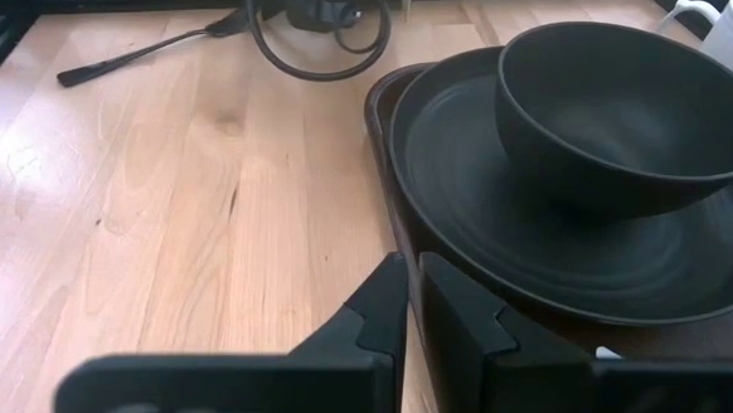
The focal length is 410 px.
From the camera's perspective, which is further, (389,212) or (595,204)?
(389,212)

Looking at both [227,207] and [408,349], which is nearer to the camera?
[408,349]

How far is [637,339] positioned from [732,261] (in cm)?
7.7

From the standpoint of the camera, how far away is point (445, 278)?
0.087 meters

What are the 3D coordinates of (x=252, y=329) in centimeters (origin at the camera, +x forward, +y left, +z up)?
(23.2, 6.4, -6.9)

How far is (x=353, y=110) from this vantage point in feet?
1.157

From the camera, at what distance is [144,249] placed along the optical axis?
10.47 inches

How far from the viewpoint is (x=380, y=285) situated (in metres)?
0.083

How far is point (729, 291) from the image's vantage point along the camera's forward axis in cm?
21.6

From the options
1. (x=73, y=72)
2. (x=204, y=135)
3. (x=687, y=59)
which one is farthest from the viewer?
(x=73, y=72)

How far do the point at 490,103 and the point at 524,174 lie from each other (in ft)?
0.312

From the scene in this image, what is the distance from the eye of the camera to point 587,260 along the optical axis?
24.7 centimetres

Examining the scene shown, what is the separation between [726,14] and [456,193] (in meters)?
0.234

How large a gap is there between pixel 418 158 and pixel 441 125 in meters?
0.040

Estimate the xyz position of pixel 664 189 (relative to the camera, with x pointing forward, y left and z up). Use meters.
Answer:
(0.196, -0.147, 0.008)

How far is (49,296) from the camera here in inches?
9.66

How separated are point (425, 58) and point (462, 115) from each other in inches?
4.49

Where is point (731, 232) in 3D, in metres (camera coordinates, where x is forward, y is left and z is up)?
(0.245, -0.226, -0.016)

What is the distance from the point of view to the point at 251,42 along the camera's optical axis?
0.420 metres

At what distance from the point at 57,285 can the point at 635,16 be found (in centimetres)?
59.4

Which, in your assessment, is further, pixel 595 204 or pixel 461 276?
pixel 595 204

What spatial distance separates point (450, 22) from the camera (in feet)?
1.462

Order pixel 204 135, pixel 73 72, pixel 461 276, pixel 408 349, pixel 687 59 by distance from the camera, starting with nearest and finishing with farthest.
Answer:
pixel 461 276, pixel 408 349, pixel 687 59, pixel 204 135, pixel 73 72
